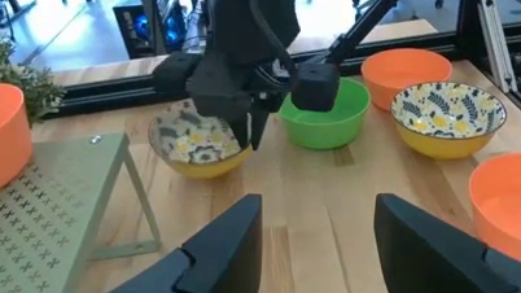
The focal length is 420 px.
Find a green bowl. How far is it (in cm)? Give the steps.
Pixel: (322, 131)
Edges: (287, 130), (370, 103)
Size in pixels = √((370 − 287)² + (130 − 103)²) = 87 px
Actual size ≈ 11.0 cm
Distance from the camera = focal length × actual size ÷ size in pixels = 420 × 11.0 ÷ 87 = 53.1 cm
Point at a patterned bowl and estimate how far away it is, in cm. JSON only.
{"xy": [449, 114], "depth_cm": 50.6}
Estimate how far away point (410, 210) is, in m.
0.094
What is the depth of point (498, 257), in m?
0.071
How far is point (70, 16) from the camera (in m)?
3.733
